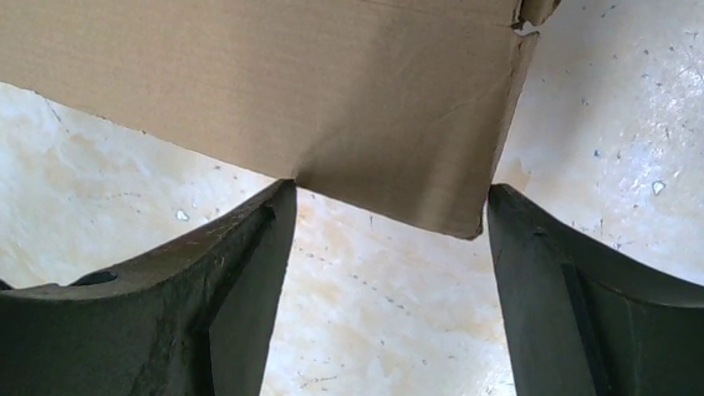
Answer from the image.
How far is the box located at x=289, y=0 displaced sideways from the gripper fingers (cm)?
2.4 left

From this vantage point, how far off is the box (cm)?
12.6

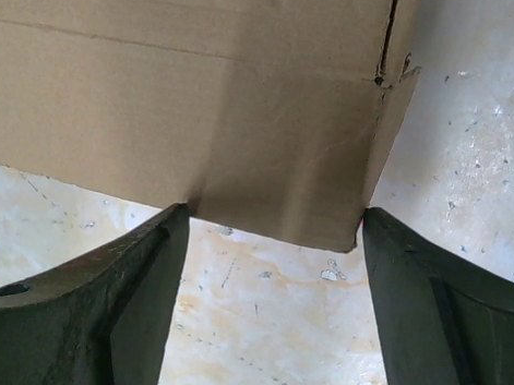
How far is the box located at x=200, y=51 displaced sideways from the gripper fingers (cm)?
2.0 left

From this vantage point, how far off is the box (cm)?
12.3

